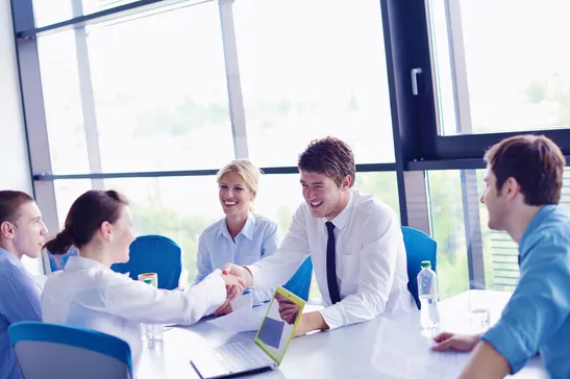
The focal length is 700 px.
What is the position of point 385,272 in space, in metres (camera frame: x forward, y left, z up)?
(2.88, -0.41, -0.34)

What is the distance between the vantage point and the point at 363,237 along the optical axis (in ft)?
9.88

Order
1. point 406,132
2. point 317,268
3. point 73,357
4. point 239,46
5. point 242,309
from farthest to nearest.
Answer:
point 239,46 → point 406,132 → point 317,268 → point 242,309 → point 73,357

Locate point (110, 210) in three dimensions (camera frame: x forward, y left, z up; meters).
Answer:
(2.59, 0.64, -0.08)

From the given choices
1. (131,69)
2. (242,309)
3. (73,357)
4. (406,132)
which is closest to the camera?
(73,357)

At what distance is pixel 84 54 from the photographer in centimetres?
630

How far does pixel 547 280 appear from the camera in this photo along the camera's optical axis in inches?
63.6

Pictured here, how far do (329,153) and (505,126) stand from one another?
1165 millimetres

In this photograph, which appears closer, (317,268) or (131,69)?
(317,268)

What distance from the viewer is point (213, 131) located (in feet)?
17.6

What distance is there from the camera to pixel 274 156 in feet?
16.3

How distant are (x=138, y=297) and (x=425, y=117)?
2.20 m

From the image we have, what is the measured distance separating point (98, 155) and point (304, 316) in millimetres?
4294

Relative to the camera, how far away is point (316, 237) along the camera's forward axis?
327 cm

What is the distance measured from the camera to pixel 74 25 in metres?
5.98

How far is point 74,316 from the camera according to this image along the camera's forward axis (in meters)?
2.42

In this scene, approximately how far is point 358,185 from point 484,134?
3.23 ft

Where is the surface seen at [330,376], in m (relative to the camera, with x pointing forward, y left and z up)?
(2.18, -0.14, -0.58)

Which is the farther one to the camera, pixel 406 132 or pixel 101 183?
pixel 101 183

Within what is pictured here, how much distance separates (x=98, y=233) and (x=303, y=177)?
960mm

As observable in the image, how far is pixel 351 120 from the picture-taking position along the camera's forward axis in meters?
4.46

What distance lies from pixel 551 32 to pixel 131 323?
8.06ft
